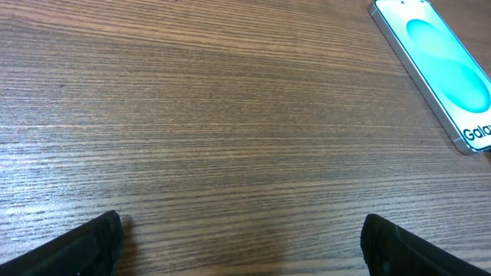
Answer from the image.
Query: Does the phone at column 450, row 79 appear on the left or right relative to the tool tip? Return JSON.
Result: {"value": "right"}
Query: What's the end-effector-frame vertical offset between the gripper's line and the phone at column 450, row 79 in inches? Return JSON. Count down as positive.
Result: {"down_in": -1.2}
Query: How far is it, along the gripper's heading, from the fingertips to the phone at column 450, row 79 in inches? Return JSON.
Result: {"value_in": 4.8}
